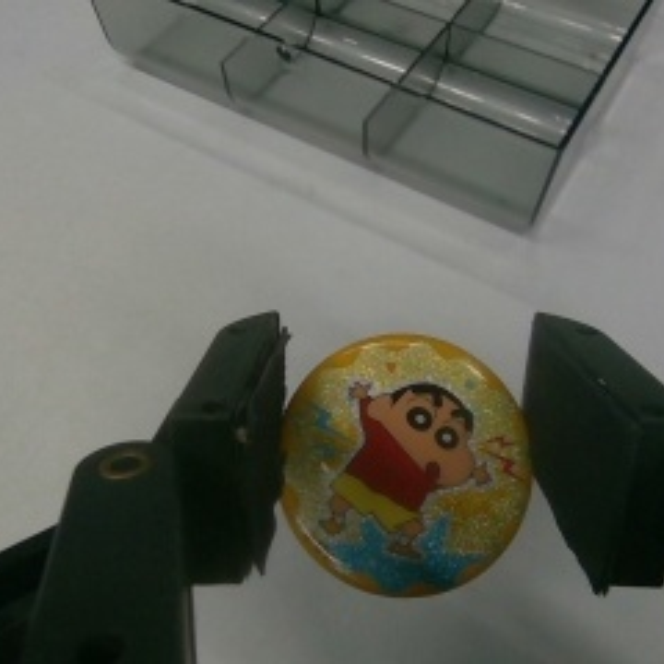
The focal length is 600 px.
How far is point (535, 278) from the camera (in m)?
0.20
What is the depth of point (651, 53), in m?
0.25
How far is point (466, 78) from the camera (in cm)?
23.5
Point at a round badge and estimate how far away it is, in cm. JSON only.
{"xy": [408, 477], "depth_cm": 8.5}
